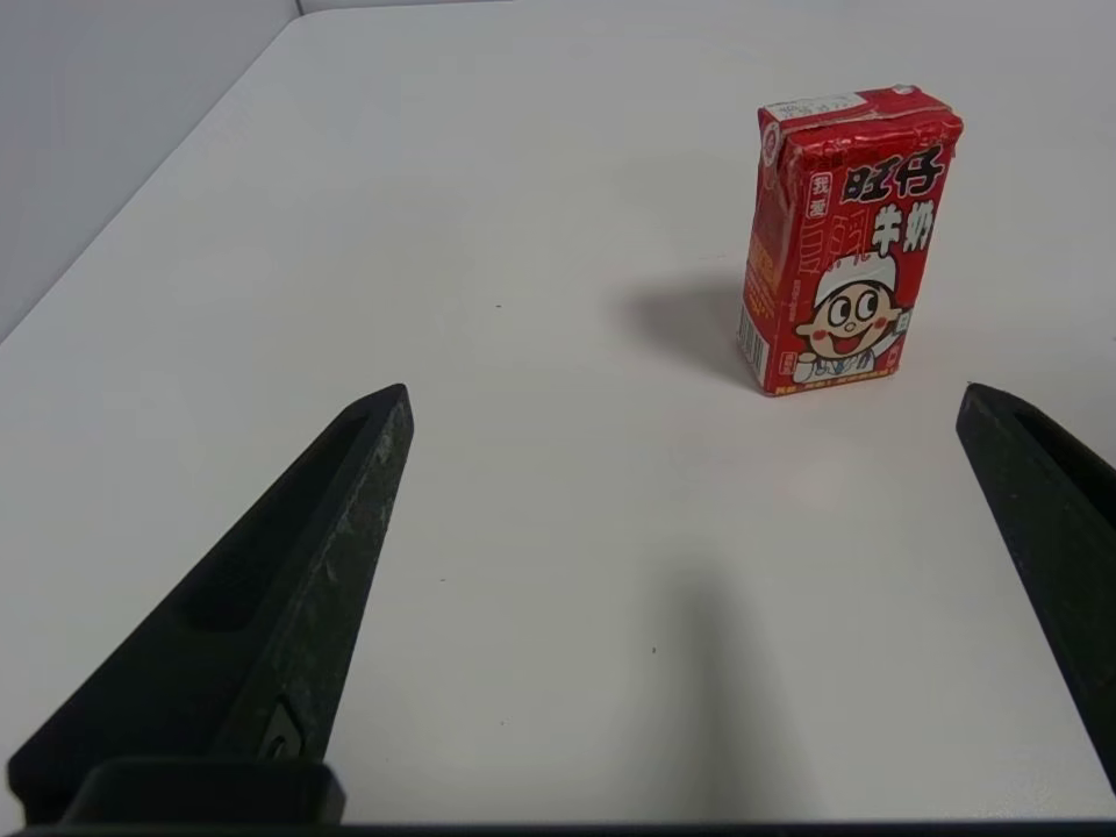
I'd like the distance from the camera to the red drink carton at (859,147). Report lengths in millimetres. 190 mm.
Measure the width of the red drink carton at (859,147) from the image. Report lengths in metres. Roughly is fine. 0.05 m.
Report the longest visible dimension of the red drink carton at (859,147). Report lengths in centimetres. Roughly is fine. 9 cm.
